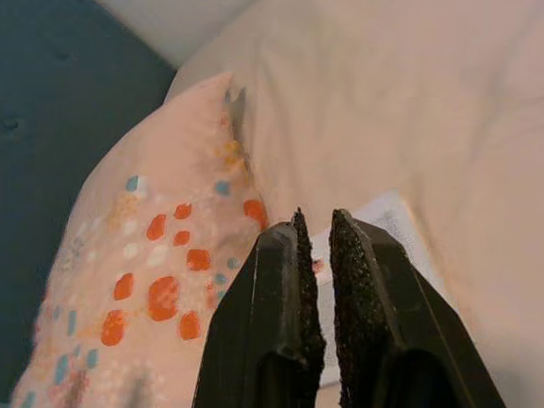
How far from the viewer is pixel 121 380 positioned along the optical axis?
365 millimetres

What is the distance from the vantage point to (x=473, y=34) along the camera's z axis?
1.335 ft

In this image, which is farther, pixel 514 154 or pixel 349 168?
pixel 349 168

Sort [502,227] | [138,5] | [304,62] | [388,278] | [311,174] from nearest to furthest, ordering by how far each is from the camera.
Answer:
[388,278], [502,227], [311,174], [304,62], [138,5]

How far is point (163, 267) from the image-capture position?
0.415m

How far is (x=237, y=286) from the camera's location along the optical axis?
74 mm

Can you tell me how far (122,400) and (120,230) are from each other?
0.636 feet

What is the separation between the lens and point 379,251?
7.8 cm

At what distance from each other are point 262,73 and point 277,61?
39 mm

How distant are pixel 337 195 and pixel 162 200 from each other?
0.692 ft

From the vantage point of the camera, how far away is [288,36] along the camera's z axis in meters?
0.717

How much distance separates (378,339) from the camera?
0.064 meters

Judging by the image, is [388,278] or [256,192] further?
[256,192]

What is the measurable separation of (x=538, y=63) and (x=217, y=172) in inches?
14.50

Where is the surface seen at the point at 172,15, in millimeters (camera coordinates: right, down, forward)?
(-247, -468, 953)

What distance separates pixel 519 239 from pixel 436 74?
21.6 cm

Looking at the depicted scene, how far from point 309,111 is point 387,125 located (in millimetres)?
153

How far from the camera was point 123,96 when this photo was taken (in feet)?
3.007

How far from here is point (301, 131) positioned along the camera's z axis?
1.827 ft

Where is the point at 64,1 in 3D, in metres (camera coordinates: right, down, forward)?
(-0.475, -0.465, 0.886)

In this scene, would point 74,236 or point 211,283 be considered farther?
point 74,236

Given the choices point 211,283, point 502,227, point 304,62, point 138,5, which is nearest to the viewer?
point 502,227

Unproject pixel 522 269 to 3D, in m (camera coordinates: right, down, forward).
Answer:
(0.183, 0.047, 0.277)
